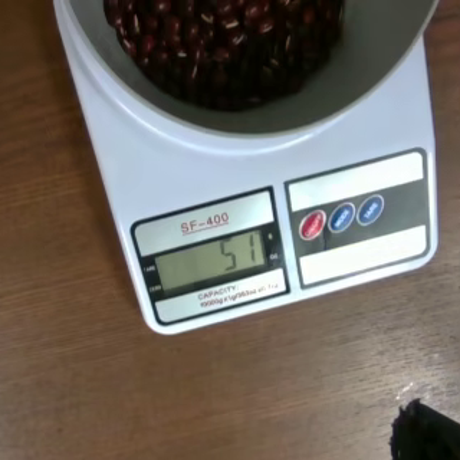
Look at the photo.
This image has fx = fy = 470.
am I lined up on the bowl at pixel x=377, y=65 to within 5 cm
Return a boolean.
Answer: false
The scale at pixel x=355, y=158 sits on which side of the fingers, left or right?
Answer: Right!
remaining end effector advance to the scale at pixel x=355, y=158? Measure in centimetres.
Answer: 14 cm.
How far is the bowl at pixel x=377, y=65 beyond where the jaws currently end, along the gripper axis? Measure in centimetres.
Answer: The bowl at pixel x=377, y=65 is 9 cm ahead.
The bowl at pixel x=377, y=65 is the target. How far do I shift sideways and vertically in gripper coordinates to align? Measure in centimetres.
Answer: It's 6 cm right and 6 cm up.
